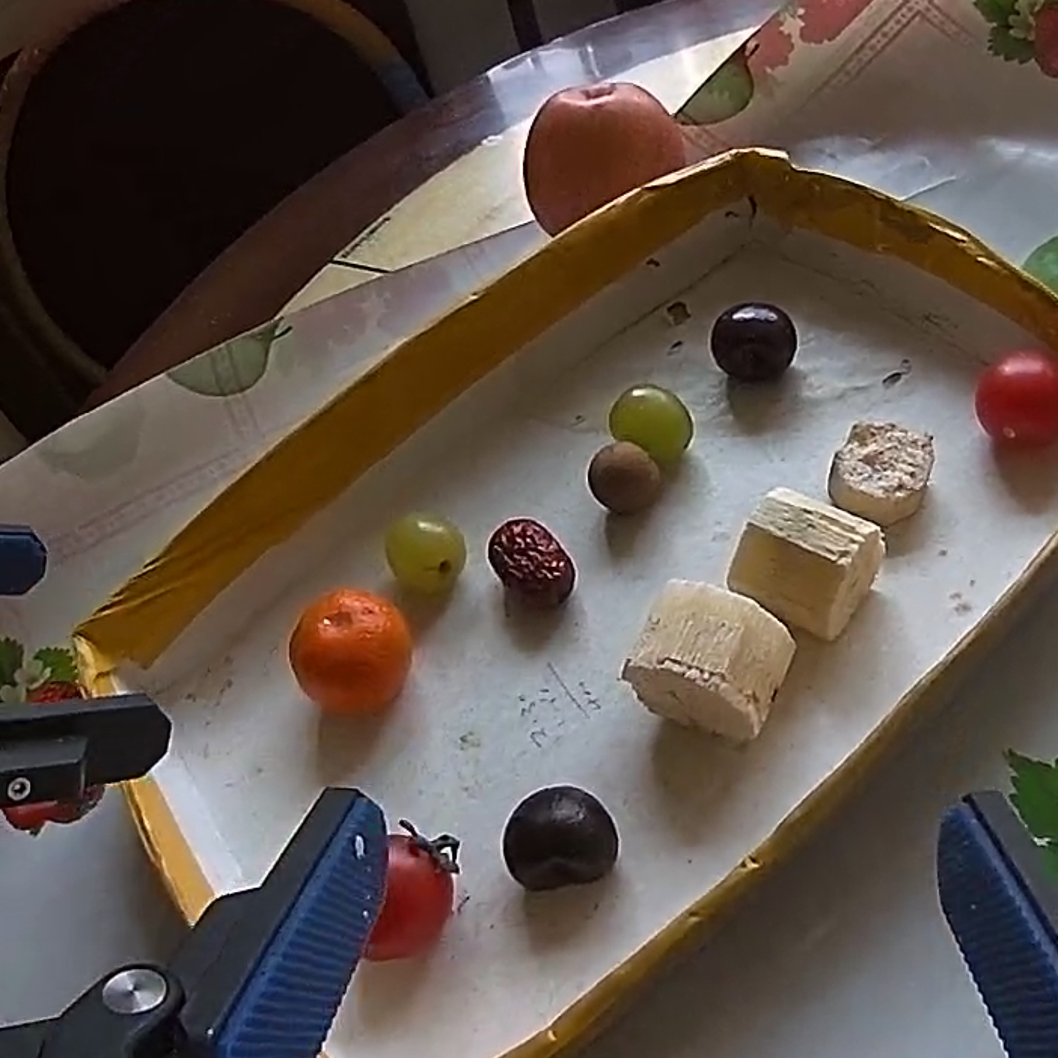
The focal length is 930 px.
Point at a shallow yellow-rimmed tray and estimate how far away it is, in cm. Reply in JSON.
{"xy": [478, 422], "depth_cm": 31.7}
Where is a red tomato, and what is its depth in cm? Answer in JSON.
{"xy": [1022, 395], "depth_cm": 25.9}
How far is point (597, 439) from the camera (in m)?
0.311
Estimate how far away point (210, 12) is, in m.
1.044
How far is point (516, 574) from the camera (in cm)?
26.6
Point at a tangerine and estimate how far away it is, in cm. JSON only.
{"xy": [351, 647], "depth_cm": 24.4}
